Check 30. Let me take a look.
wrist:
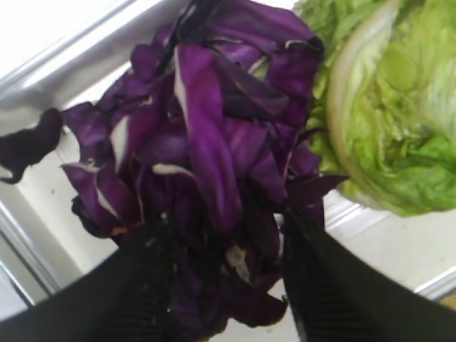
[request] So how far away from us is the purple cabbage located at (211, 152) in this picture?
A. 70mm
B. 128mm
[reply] B
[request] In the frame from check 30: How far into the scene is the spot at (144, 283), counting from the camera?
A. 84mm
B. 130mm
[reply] A
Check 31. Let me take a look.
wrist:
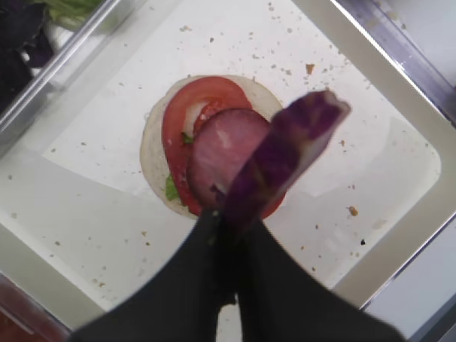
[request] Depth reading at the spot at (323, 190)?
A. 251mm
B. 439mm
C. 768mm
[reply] A
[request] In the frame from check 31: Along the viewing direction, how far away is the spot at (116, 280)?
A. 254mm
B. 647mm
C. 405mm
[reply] A
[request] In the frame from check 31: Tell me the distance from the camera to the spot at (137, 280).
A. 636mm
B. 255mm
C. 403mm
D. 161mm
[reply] B
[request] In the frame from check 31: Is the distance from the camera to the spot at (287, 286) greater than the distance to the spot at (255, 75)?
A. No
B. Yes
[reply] A
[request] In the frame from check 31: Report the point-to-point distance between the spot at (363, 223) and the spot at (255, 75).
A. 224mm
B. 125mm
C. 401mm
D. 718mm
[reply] B
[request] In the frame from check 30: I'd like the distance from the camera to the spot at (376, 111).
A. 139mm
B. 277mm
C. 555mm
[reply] A
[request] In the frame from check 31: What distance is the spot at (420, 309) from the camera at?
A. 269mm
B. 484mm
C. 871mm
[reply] A
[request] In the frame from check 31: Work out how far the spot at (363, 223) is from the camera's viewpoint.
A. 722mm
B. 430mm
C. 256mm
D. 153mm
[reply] C
